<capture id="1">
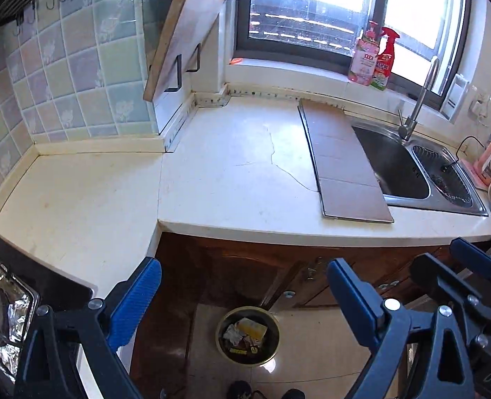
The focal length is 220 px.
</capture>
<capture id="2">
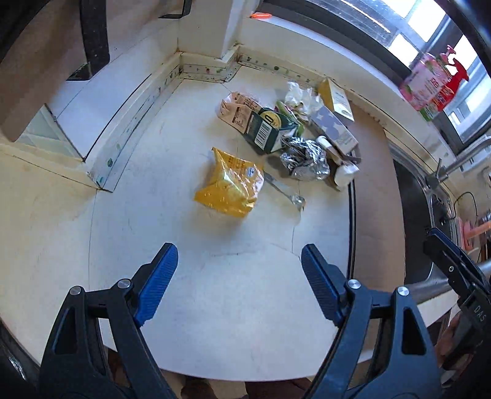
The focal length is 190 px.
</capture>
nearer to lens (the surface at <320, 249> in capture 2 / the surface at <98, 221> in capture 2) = the surface at <98, 221> in capture 2
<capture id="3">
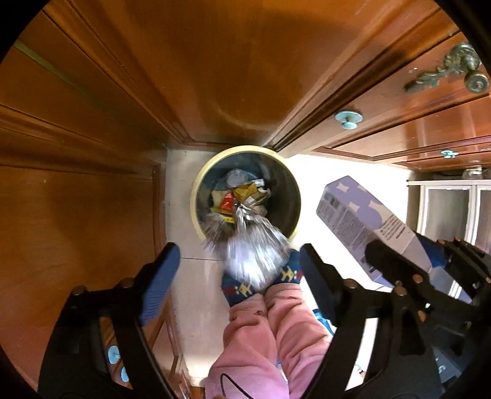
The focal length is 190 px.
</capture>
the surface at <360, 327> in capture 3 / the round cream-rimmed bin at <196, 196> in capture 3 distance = 0.368 m
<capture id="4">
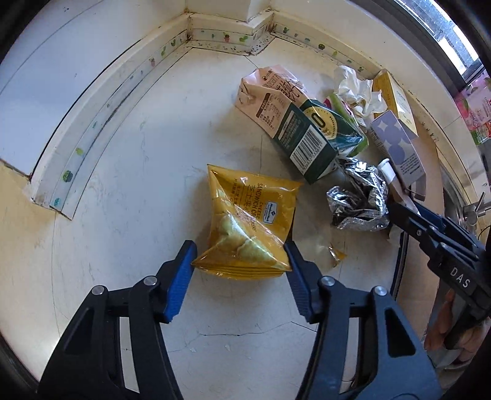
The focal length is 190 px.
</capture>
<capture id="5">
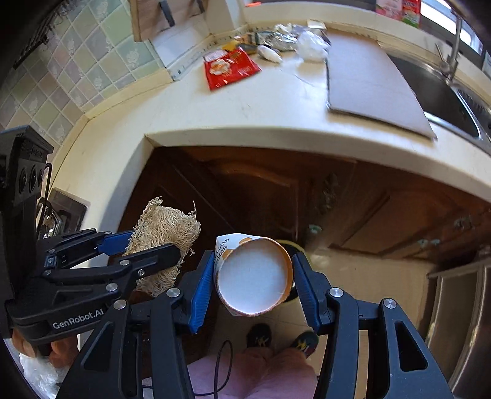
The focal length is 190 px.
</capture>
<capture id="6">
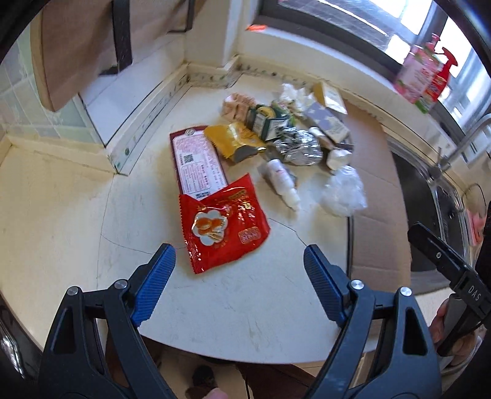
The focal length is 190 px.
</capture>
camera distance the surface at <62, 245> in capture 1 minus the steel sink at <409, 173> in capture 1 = -0.341 m
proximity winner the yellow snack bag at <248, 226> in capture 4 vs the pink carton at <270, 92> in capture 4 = the yellow snack bag
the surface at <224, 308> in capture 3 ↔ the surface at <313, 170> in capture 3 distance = 0.601 m
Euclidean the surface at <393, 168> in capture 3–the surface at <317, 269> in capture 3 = 0.899 m
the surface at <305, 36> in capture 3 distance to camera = 0.088 m
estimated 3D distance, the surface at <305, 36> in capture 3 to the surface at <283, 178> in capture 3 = 0.345 m
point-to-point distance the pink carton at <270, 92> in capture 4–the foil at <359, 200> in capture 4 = 0.107 m
